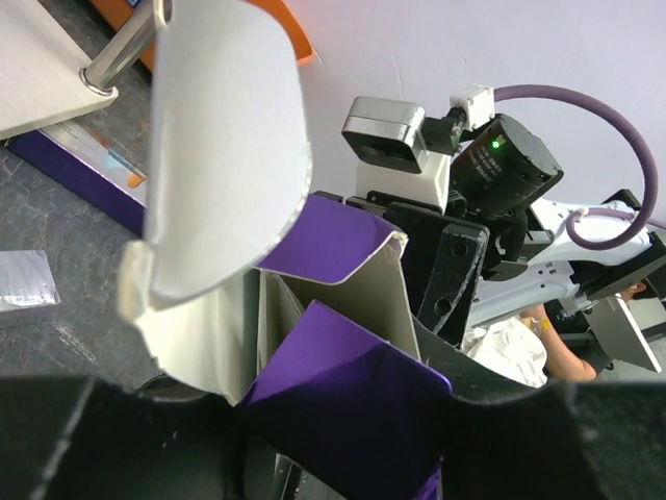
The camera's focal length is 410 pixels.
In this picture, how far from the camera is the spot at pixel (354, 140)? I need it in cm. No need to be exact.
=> around 22 centimeters
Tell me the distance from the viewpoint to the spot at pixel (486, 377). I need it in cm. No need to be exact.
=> around 7 centimeters
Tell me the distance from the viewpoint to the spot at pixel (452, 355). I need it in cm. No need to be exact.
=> around 9 centimeters
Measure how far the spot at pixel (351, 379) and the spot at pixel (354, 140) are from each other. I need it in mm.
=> around 172 millimeters
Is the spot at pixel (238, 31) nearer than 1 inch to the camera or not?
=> no
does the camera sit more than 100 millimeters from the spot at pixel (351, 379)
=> no
